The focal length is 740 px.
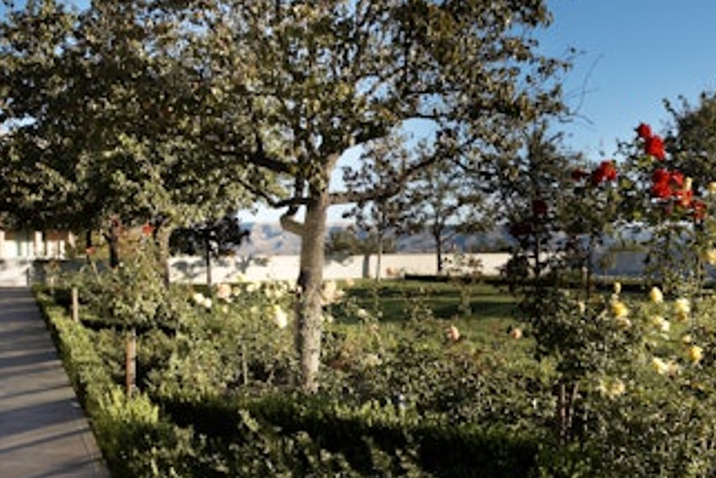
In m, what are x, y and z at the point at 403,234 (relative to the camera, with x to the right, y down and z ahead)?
(0.72, -0.06, 10.97)

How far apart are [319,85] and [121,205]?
27.6 feet

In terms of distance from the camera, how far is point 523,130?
7764 millimetres

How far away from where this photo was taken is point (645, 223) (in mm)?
4374

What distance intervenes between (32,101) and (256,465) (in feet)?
41.5

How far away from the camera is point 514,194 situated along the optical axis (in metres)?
7.58

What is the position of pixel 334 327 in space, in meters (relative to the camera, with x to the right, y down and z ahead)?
(-0.28, 1.27, 10.68)

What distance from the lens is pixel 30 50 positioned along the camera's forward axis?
1634 cm

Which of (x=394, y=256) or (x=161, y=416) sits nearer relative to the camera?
(x=161, y=416)

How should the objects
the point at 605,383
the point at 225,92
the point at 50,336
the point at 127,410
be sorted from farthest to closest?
the point at 50,336 → the point at 225,92 → the point at 127,410 → the point at 605,383

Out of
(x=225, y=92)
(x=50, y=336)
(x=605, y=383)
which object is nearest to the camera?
(x=605, y=383)

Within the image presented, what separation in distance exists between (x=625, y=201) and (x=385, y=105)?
3.29 metres

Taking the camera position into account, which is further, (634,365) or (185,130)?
(185,130)

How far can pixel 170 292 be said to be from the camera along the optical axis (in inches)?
340

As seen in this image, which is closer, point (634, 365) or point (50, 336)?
point (634, 365)

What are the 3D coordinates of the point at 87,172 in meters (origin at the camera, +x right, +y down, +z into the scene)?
(-4.46, -1.12, 13.40)

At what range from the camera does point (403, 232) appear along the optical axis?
10.9m

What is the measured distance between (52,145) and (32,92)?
79.4 inches

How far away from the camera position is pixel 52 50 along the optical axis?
14.9 meters

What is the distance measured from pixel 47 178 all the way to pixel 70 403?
700 centimetres

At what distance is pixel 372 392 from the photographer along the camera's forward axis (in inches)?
267

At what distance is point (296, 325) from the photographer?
7.98 m

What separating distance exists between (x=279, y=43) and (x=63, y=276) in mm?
14425
